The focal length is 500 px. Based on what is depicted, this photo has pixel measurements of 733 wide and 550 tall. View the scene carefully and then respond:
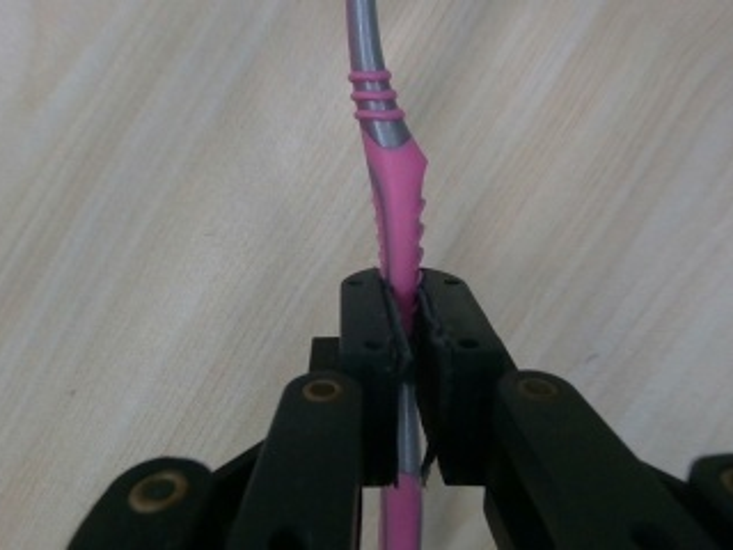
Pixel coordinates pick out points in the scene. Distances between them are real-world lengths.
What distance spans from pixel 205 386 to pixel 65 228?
64 millimetres

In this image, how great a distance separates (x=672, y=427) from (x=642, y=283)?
4.3 centimetres

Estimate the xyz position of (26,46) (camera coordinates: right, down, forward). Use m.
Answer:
(-0.104, -0.069, 0.149)

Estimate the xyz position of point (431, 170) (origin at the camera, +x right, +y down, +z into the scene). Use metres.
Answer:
(0.019, -0.030, 0.145)

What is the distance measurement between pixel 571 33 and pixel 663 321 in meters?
0.087

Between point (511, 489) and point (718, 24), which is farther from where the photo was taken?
point (718, 24)

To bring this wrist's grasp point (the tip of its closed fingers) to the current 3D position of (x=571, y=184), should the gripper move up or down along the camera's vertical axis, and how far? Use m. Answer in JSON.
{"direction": "up", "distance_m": 0.034}

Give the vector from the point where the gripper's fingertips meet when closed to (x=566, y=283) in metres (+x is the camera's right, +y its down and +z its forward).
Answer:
(0.050, -0.005, 0.031)

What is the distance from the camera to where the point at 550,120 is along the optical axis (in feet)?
0.471

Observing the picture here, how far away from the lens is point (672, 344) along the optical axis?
144 millimetres

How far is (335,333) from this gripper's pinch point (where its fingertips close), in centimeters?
3.9

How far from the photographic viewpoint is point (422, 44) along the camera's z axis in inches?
5.68

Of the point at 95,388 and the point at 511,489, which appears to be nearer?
the point at 511,489

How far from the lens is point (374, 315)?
88 millimetres

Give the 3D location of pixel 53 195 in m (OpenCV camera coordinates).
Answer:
(-0.095, -0.024, 0.149)

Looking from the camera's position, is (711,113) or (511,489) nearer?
(511,489)

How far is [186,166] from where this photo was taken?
14.8 cm

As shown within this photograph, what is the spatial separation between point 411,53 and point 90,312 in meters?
0.123

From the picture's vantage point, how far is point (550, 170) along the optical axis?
0.144m

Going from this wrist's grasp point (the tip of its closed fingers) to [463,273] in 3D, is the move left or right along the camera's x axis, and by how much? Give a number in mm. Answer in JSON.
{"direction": "right", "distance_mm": 20}

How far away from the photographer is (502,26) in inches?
5.64

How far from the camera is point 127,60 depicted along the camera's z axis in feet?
0.484

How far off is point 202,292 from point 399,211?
80mm

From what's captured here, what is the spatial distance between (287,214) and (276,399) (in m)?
0.055

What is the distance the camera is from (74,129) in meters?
0.149
